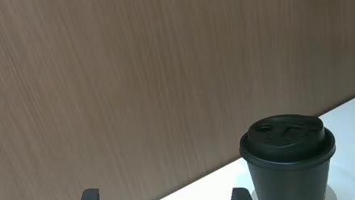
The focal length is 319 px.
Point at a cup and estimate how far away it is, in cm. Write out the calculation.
Location: (287, 169)
Endpoints: (249, 169), (328, 169)
Size in the image = 328 - 249 = 79 px
Actual size: about 7.3 cm
Depth = focal length * actual size / size in the image = 319 * 7.3 / 79 = 29.5 cm
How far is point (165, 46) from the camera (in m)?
0.389
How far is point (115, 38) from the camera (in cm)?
36.1
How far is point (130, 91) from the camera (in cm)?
38.8
